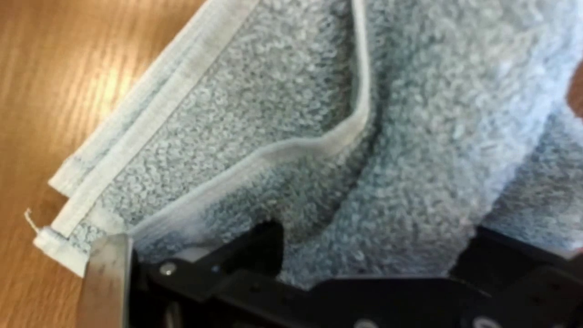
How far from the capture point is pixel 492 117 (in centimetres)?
8.9

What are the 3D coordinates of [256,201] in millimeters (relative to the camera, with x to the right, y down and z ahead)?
(-14, 15, 134)

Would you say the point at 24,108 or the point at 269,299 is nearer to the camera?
the point at 269,299

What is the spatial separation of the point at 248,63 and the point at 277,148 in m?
0.034

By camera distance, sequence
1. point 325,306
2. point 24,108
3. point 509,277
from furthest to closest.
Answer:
point 24,108, point 509,277, point 325,306

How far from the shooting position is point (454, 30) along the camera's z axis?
0.091 m

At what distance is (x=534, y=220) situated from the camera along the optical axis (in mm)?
119

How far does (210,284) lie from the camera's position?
0.292 ft

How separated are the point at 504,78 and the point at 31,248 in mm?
186

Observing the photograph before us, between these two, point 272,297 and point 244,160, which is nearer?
point 272,297

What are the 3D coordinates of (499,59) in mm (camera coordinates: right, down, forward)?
(54, -27, 87)

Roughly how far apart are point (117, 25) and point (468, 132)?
0.401ft

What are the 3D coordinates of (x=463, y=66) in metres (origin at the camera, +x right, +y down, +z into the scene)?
(0.046, -0.027, 0.090)

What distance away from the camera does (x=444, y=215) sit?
9.8cm

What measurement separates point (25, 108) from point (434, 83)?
0.474 ft

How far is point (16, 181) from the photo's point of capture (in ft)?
0.439

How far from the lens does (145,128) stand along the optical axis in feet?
0.425

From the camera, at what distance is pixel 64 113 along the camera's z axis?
12.8 cm

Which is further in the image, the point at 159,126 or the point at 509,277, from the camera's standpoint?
the point at 159,126

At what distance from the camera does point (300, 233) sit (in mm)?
131

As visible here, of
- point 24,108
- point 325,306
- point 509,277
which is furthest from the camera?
point 24,108

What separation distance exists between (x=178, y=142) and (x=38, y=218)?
7.0 centimetres

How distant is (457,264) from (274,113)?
0.259 ft
